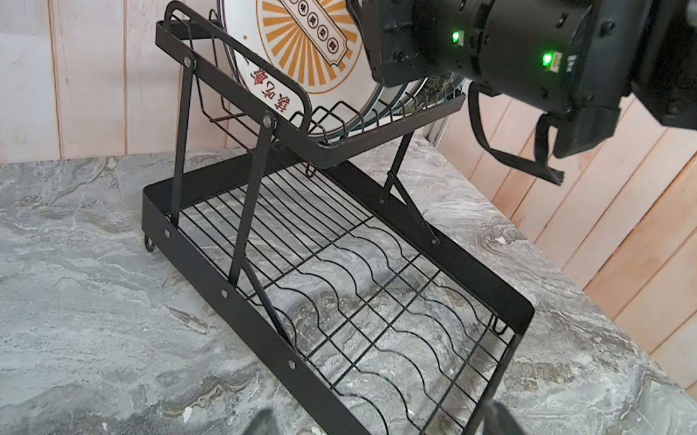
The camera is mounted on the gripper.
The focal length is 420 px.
distance camera point (111, 72)
Give it in cm.
=> 57.5 centimeters
distance camera point (611, 152)
Give it in cm.
=> 69.3 centimeters
distance camera the black dish rack @ (292, 366)
Give it in cm.
=> 39.3 centimeters
distance camera point (672, 219)
Give it in cm.
=> 63.7 centimeters
distance camera point (670, 148)
Give it in cm.
=> 62.4 centimeters
distance camera point (173, 376)
Give it in cm.
=> 42.3 centimeters
What distance separates point (236, 21) from the camera? Give it in cm.
=> 40.2 centimeters
